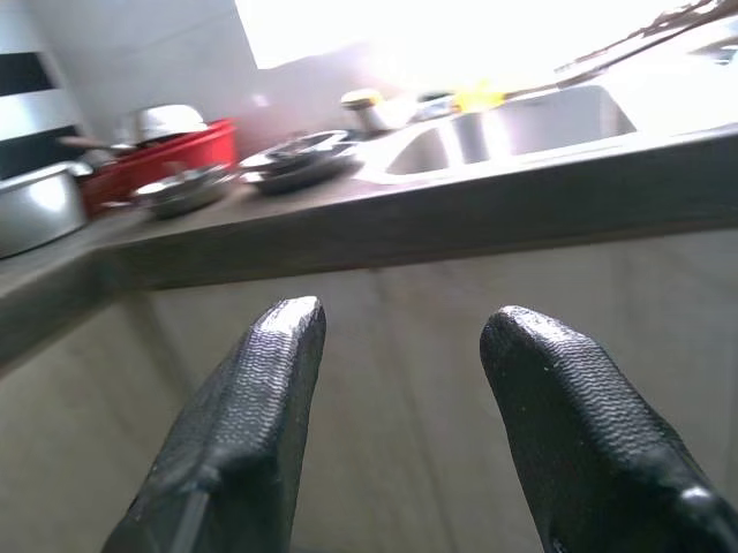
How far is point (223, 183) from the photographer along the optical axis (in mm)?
781

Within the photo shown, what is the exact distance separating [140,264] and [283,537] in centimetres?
73.9

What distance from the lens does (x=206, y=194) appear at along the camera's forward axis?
0.768 meters

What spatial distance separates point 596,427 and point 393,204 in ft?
1.491

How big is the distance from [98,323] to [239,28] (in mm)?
694

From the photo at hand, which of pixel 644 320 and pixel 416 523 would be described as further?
pixel 416 523

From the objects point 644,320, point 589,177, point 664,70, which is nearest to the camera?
point 589,177

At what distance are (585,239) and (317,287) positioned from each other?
12.61 inches

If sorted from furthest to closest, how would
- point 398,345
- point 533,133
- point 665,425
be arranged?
point 533,133 > point 398,345 > point 665,425

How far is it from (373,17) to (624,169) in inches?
28.49

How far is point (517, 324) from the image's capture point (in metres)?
0.087

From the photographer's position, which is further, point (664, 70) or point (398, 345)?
point (664, 70)

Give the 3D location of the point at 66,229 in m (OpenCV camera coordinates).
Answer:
(-0.571, -0.089, 0.880)

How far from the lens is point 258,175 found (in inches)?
26.41

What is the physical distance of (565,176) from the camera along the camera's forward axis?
1.420 feet

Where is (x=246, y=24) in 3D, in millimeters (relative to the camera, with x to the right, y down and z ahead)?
(-271, -547, 1016)

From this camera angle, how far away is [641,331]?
0.494m

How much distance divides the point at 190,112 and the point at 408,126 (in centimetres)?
45.1

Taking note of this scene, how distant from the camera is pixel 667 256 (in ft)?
1.473

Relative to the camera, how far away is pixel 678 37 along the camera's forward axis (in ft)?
2.546

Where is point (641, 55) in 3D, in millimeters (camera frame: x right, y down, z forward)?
(480, -393, 831)

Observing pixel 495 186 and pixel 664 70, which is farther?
pixel 664 70

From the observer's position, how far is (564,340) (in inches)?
2.98
